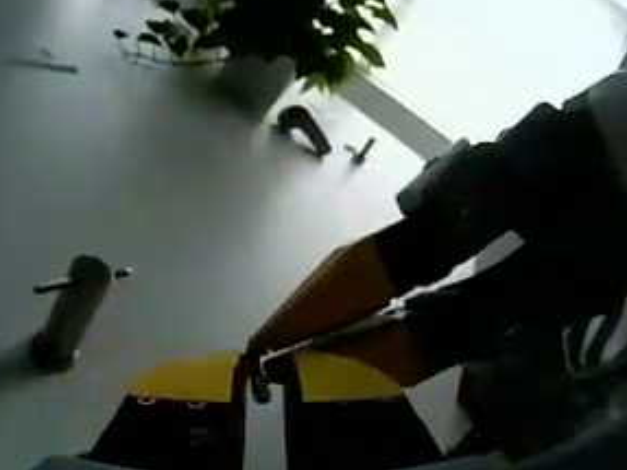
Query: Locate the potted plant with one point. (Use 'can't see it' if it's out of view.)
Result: 280,9
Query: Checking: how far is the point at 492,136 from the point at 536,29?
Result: 25.2 in
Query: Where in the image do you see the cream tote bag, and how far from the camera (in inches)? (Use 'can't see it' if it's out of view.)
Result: can't see it
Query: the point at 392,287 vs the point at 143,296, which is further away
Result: the point at 143,296
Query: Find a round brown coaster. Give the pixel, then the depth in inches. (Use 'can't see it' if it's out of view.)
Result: can't see it
